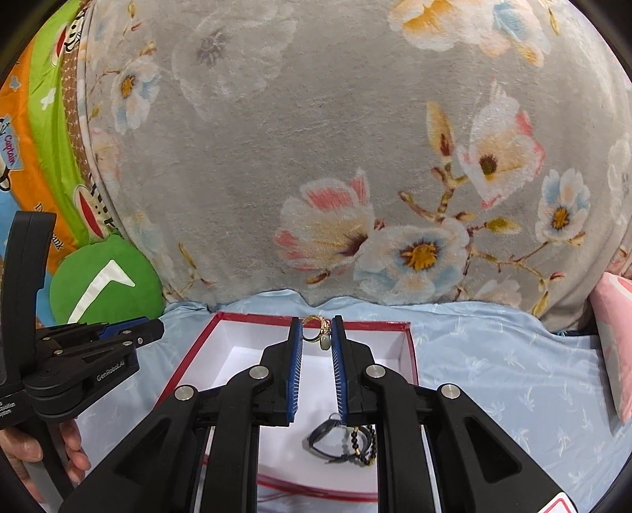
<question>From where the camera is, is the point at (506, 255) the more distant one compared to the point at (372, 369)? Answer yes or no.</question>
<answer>yes</answer>
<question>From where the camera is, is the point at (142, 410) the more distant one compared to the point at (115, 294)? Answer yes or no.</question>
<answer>no</answer>
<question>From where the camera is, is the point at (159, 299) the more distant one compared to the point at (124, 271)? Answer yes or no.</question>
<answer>yes</answer>
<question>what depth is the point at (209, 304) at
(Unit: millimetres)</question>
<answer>That's 576mm.</answer>
